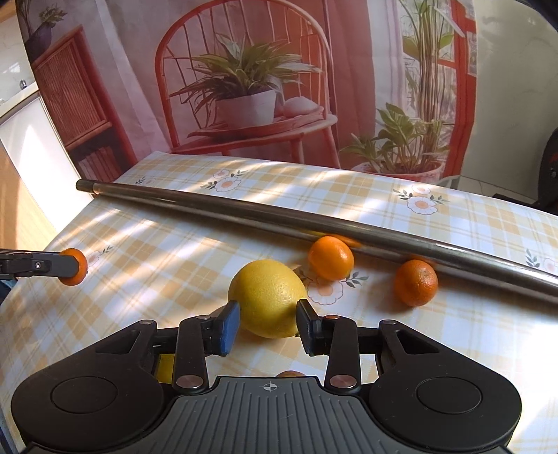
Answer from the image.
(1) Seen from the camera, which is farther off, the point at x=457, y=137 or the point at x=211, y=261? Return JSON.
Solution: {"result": "point at x=457, y=137"}
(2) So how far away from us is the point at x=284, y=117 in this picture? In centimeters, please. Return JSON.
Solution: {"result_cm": 57.3}
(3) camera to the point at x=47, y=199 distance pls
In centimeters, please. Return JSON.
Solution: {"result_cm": 88.5}
